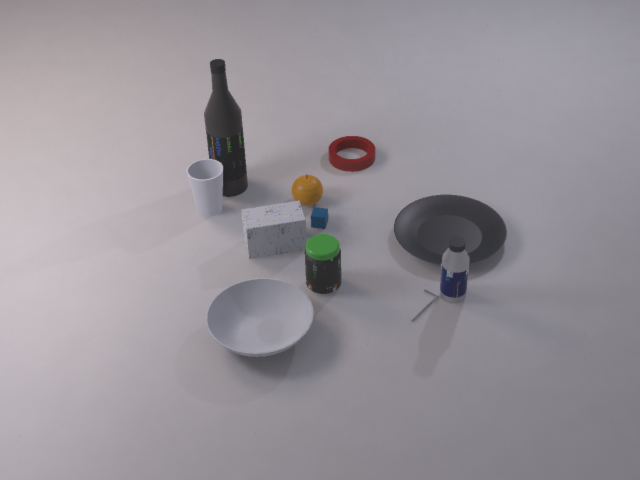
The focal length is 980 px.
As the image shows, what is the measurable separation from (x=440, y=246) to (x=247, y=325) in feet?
1.393

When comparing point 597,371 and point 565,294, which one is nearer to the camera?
point 597,371

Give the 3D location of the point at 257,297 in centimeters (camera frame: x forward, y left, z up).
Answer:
(180.8, 11.5, -10.6)

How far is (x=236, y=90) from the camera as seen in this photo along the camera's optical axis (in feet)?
7.882

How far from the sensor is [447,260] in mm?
1756

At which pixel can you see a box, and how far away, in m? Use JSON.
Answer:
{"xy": [274, 229], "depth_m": 1.884}

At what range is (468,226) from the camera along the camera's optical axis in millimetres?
1973

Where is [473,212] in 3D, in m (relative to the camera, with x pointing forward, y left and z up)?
(1.996, -0.313, 0.056)

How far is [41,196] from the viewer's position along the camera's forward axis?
6.863ft

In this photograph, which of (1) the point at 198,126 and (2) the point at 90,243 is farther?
(1) the point at 198,126

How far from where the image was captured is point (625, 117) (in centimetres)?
226.8

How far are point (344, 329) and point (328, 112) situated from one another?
0.721m

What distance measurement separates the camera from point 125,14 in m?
2.726

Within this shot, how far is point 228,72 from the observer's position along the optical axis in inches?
97.23

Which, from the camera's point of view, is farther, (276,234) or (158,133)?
(158,133)

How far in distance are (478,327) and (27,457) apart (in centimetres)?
80.1

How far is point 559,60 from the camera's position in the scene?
2.474 metres

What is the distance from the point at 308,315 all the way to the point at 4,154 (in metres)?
0.901

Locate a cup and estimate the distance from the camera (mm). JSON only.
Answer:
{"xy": [206, 186], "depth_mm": 1963}
